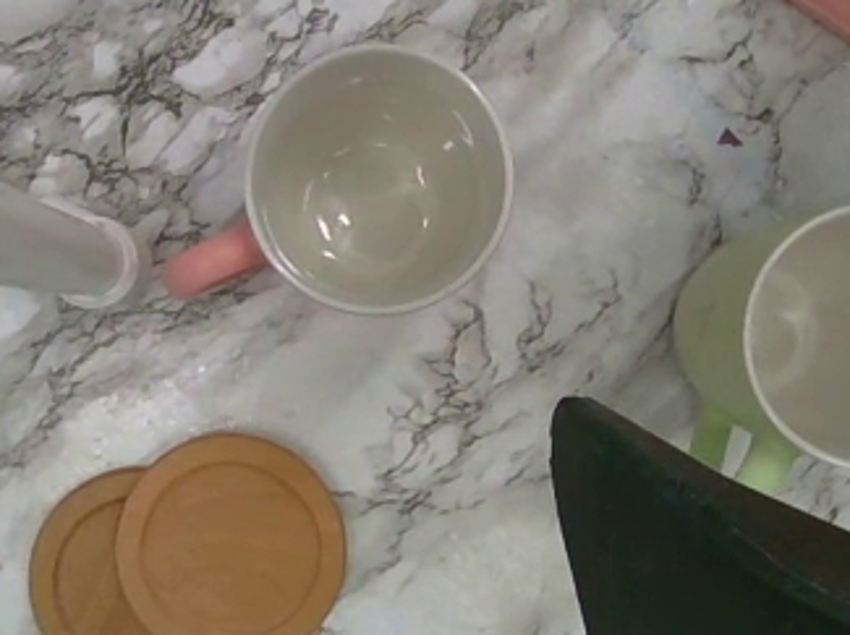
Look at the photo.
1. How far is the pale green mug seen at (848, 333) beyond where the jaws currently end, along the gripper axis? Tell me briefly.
Approximately 15.0 cm.
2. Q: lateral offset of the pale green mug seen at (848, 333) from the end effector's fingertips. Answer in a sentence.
That's 21.4 cm right.
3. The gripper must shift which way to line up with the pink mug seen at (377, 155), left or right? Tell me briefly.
Looks like right.
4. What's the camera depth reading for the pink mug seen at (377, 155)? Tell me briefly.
Maybe 39.8 cm.
